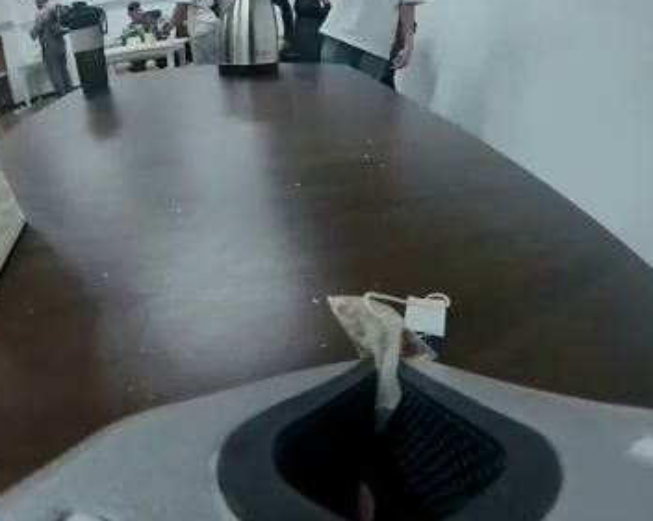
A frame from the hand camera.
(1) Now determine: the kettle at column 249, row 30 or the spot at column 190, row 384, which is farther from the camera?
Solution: kettle at column 249, row 30
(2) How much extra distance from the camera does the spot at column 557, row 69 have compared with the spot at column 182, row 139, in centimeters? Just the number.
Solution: 58.1
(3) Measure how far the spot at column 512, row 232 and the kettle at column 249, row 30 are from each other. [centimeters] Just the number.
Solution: 70.0
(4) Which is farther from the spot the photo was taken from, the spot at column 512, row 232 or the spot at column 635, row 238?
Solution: spot at column 635, row 238
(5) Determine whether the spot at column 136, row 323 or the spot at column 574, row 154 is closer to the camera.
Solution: spot at column 136, row 323
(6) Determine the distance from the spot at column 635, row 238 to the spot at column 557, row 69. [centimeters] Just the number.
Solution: 91.4
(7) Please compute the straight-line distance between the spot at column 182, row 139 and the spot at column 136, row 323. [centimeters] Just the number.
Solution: 24.2
